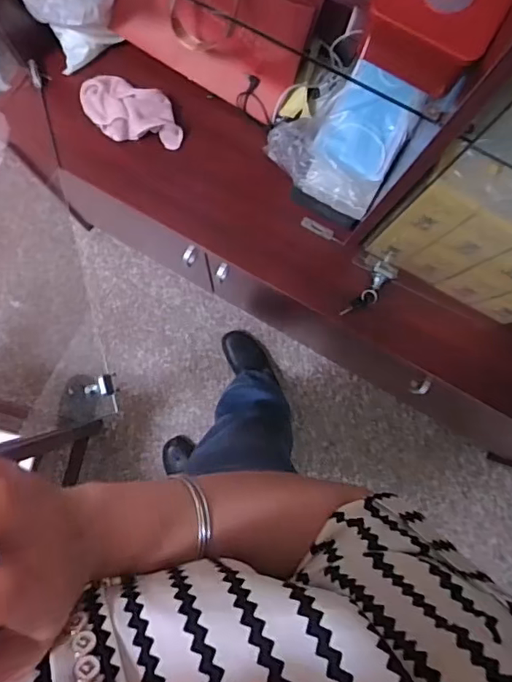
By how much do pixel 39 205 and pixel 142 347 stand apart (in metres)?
0.503

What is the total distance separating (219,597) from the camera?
0.902ft

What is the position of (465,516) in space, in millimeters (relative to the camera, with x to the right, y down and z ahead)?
(471, 388, 1279)

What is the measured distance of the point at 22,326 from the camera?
131.1cm

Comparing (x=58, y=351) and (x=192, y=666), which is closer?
(x=192, y=666)

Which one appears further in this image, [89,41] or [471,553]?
[471,553]

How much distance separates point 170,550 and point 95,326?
1.061 m

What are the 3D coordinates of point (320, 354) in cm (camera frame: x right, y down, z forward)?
(15.6, 2.6, 132.2)

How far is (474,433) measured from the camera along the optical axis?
3.333 ft

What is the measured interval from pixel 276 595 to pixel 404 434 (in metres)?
1.113

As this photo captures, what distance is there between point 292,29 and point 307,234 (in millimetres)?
266

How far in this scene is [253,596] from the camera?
273 mm

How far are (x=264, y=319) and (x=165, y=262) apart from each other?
0.296 meters

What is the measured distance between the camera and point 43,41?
29.73 inches

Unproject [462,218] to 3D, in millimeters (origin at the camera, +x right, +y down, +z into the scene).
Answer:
(210, -128, 543)

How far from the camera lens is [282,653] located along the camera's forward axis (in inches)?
10.05

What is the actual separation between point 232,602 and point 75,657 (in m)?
0.076

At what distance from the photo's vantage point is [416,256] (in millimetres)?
705

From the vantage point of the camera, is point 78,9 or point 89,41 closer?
point 78,9

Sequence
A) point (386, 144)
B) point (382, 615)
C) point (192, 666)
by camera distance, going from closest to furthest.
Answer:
point (192, 666), point (382, 615), point (386, 144)

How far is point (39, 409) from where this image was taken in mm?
1281

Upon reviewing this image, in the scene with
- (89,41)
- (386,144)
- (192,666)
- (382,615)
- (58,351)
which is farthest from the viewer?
(58,351)

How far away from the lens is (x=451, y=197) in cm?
52.7
